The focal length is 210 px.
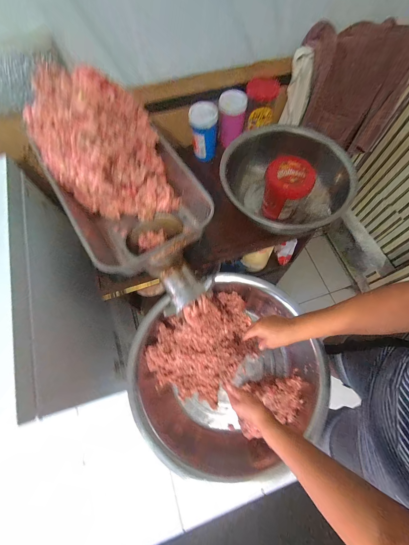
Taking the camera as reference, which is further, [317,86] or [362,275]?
[362,275]

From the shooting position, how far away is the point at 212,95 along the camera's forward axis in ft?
2.377

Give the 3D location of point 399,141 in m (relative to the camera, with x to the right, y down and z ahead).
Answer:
(0.896, -0.584, 0.958)

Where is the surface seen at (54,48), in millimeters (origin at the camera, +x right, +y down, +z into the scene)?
(-354, -530, 577)

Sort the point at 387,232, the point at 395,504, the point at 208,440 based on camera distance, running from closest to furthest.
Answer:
the point at 395,504, the point at 208,440, the point at 387,232

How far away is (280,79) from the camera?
0.725 meters

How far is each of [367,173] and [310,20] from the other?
29.07 inches

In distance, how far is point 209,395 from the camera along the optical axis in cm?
69.9

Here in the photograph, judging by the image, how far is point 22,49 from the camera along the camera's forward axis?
22.26 inches

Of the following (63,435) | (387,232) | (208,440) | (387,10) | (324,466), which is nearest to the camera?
(324,466)

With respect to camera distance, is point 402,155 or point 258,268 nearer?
point 258,268

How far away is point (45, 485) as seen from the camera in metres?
1.474

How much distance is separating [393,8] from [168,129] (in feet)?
2.546

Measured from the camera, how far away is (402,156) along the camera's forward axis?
0.973m

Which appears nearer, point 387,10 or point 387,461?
point 387,461

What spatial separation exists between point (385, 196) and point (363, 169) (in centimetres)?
17.9

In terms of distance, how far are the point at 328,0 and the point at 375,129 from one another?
60.1 cm

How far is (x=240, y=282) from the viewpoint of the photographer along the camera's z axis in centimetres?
74.4

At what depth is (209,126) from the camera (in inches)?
27.92

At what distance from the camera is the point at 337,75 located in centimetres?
78.9

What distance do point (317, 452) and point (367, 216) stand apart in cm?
130.5

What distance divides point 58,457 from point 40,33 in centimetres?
245.5

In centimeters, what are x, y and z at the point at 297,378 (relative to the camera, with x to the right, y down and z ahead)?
(32.1, 36.8, 67.2)
